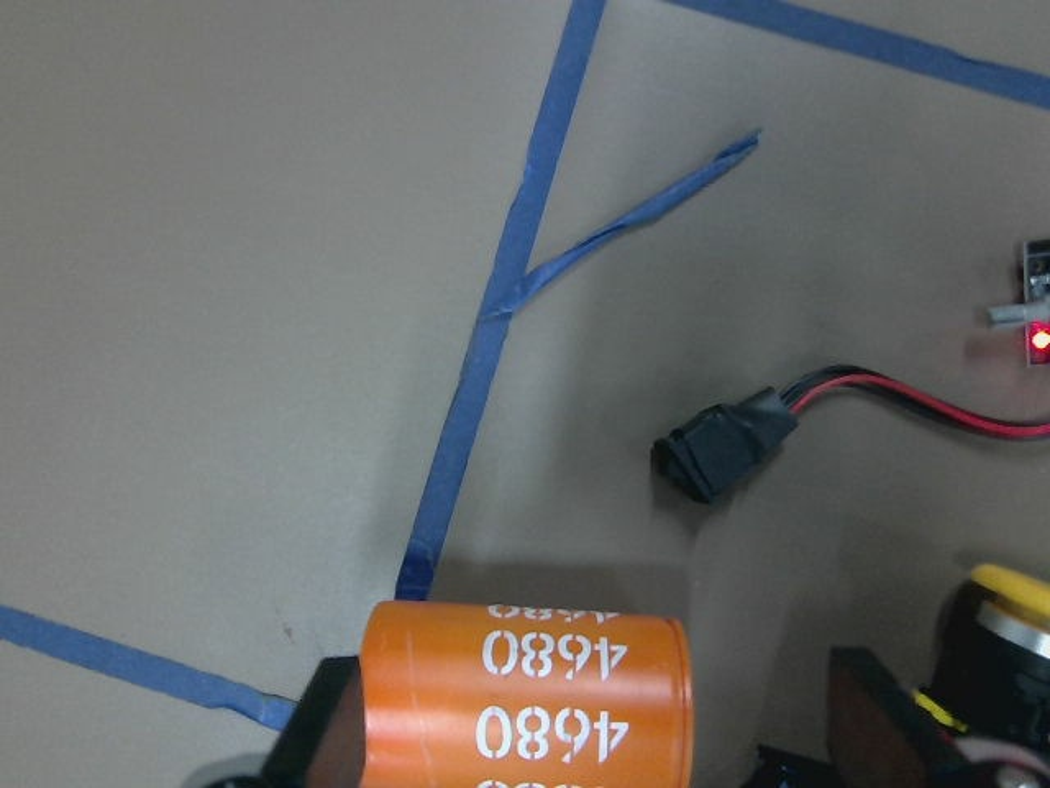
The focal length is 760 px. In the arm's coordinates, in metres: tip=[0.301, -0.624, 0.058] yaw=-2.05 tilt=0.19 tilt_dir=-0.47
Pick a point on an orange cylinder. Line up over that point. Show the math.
Orange cylinder: pixel (525, 700)
Spot straight below the gripper: (585, 654)
Gap right in the image ~ -0.014 m
Gap up in the image ~ -0.008 m
Image right, in the arm's axes = (cos(yaw), sin(yaw)) = (cos(-2.05), sin(-2.05)) = (-0.461, -0.887)
Image up, in the arm's axes = (-sin(yaw), cos(yaw)) = (0.887, -0.461)
Move = gap right * image right + gap up * image up = -0.014 * (-0.461, -0.887) + (-0.008) * (0.887, -0.461) = (-0.001, 0.016) m
Target = tip + move = (0.301, -0.624) + (-0.001, 0.016) = (0.300, -0.608) m
Distance to move = sqrt((-0.001)**2 + 0.016**2) = 0.016 m
Lined up before the move (within 0.02 m)? 0.016 < 0.02, so yes
